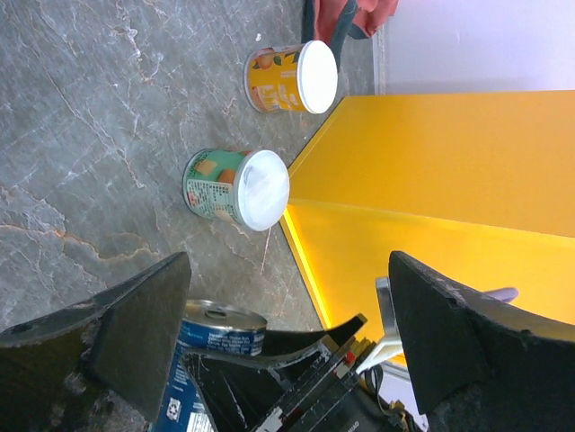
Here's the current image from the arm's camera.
Need to know how long one of the short cans is before moving on. Use a full sentence.

The longest side of one of the short cans is approximately 3.6 inches.

Quick check: width of one of the short cans? Use a full sentence.

Side to side, the width of one of the short cans is about 2.2 inches.

